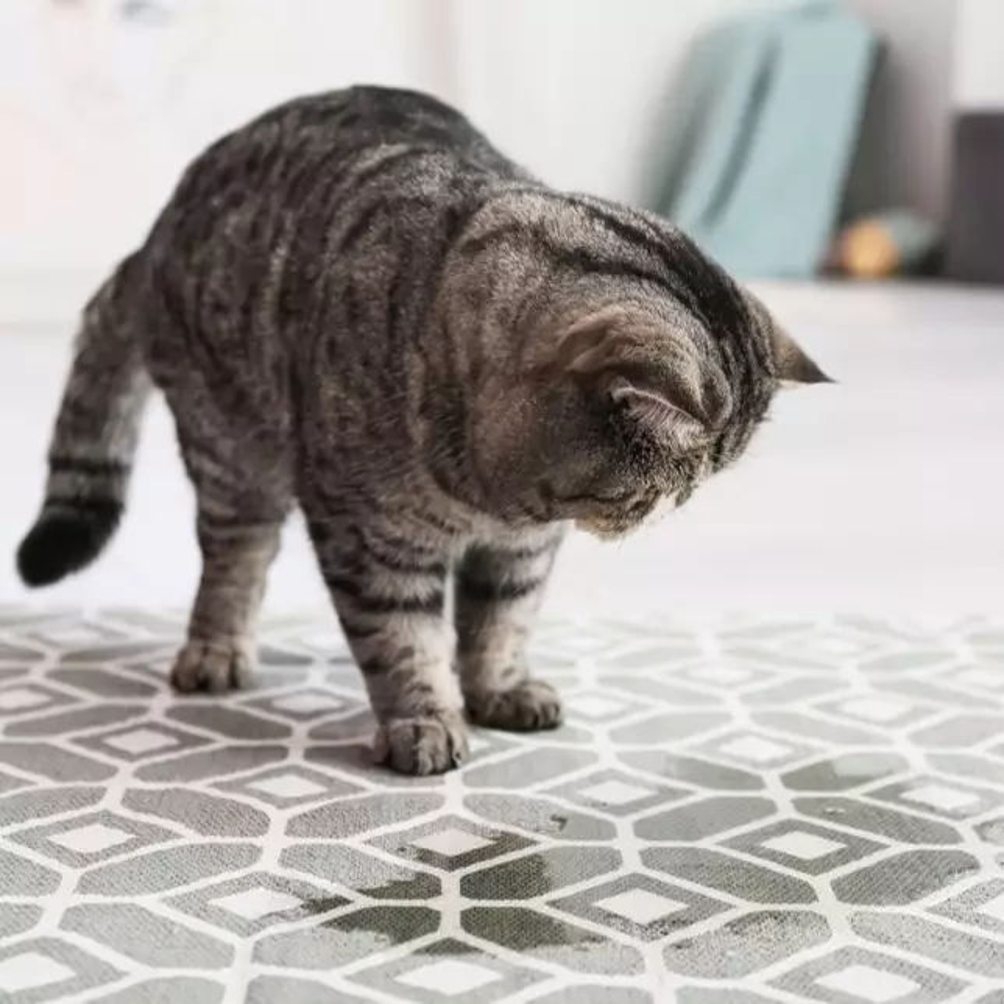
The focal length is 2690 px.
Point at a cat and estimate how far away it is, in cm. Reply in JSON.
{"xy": [404, 393], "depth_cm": 131.5}
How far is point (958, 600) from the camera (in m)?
1.629
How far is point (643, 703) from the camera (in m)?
1.426
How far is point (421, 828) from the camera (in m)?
1.254
